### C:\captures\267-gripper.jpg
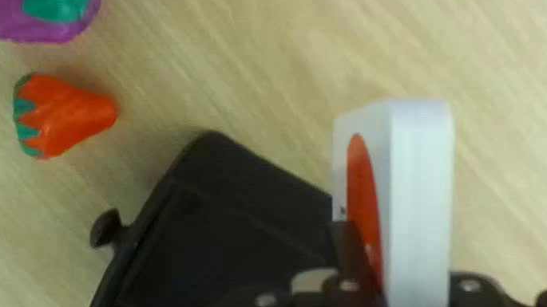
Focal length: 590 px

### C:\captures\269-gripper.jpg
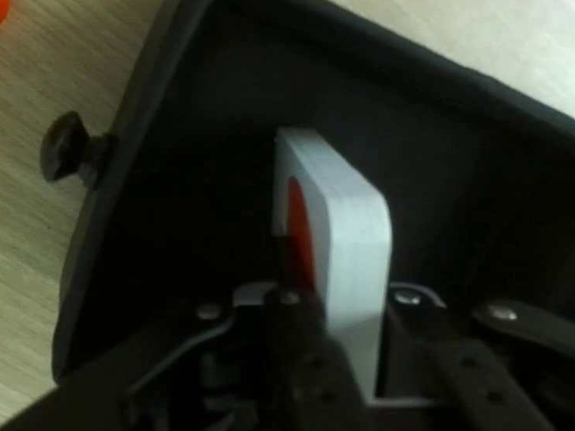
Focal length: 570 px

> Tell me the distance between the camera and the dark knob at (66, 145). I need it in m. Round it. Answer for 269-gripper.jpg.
The depth is 0.17 m.
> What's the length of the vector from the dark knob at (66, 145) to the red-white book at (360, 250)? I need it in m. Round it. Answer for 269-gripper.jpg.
My estimate is 0.10 m.
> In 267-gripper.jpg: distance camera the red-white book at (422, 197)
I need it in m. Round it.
0.12 m from the camera.
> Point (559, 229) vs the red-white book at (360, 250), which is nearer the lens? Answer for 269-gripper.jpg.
The red-white book at (360, 250).
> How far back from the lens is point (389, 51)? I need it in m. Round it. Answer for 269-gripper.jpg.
I'd say 0.16 m.
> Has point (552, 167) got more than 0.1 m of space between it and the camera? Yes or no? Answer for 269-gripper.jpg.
Yes
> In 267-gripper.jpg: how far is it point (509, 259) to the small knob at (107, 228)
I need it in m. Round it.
I'd say 0.22 m.
